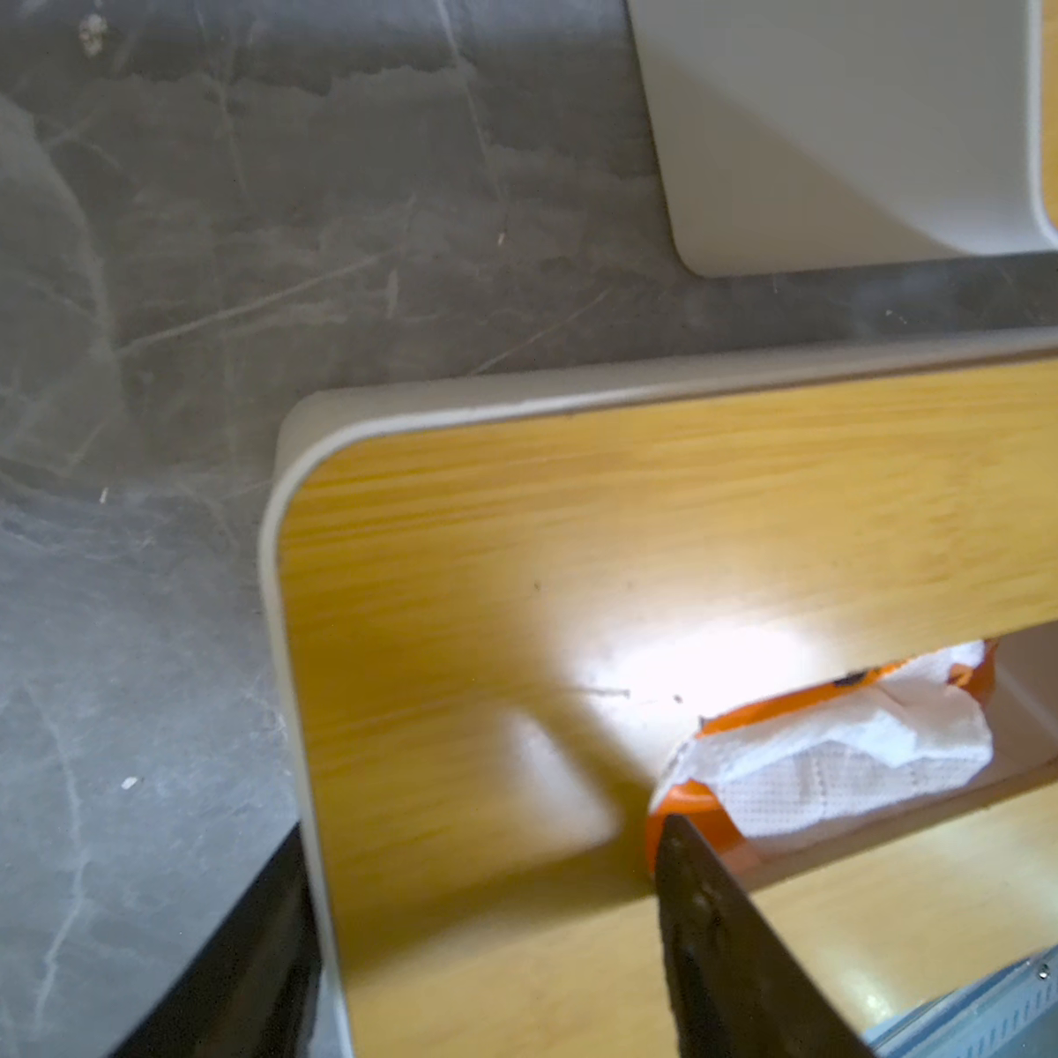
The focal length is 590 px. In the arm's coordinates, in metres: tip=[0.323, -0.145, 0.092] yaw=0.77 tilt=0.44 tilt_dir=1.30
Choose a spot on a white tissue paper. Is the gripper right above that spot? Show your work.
White tissue paper: pixel (892, 743)
Spot straight below the gripper: (483, 846)
Error right in the image ≈ 0.084 m
Error up in the image ≈ 0.001 m
Image right, in the arm's axes = (cos(yaw), sin(yaw)) = (cos(0.77), sin(0.77)) = (0.718, 0.696)
Image up, in the arm's axes = (-sin(yaw), cos(yaw)) = (-0.696, 0.718)
Move = error right · image right + error up · image up = 0.084 · (0.718, 0.696) + 0.001 · (-0.696, 0.718) = (0.060, 0.059) m
Target = tip + move = (0.323, -0.145) + (0.060, 0.059) = (0.383, -0.086) m
Distance to move = √(0.060² + 0.059²) = 0.084 m
Lined up (within 0.02 m)? 0.084 ≥ 0.02, so no
